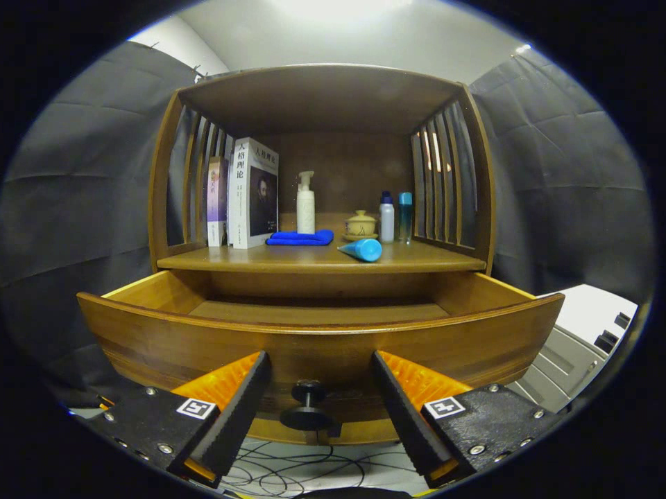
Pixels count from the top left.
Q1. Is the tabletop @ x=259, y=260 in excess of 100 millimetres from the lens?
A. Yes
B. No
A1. A

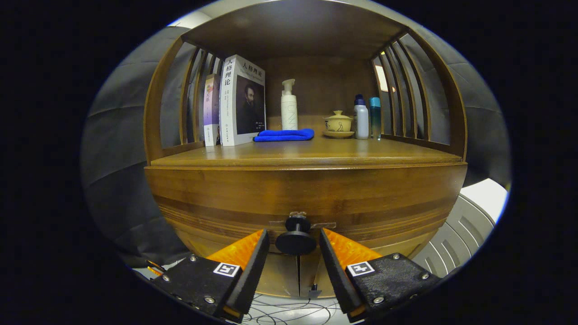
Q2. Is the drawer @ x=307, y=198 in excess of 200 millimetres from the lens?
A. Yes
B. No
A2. B

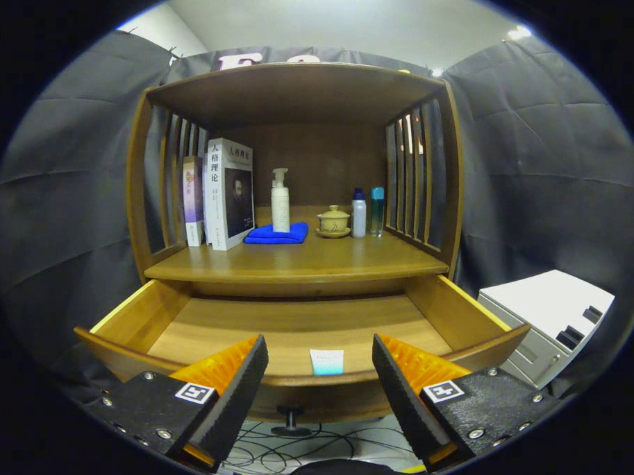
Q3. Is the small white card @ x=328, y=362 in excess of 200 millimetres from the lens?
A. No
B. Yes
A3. B

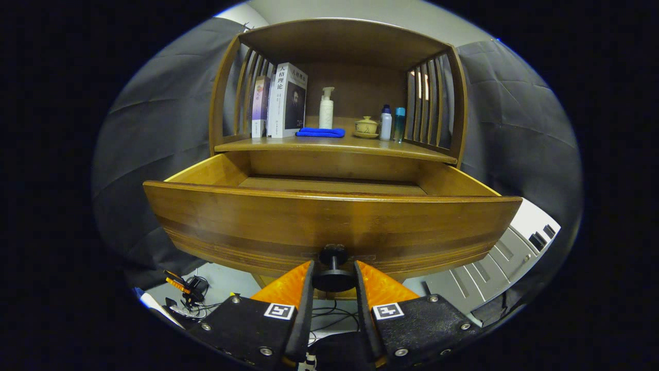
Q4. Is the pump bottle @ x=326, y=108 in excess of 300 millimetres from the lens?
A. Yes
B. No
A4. A

